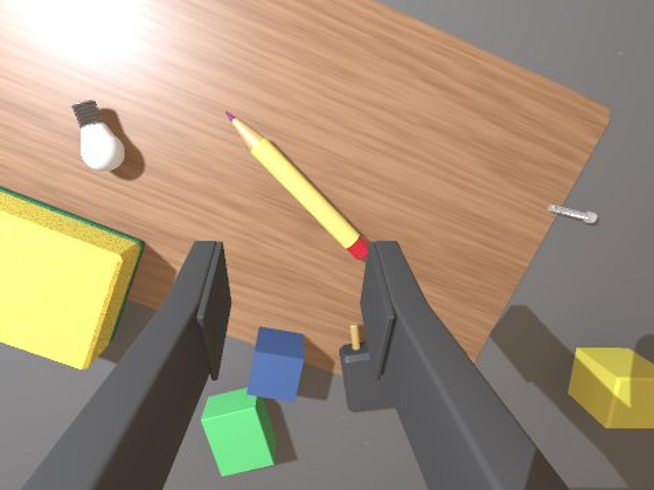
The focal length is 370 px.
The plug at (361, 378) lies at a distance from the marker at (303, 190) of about 11.4 centimetres.
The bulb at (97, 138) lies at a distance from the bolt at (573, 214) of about 25.7 centimetres.
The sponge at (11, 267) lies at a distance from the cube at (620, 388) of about 32.4 centimetres.
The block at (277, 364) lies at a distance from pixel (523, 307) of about 15.2 centimetres.
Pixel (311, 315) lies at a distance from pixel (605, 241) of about 17.8 centimetres.
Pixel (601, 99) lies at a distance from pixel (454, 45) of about 8.6 centimetres.
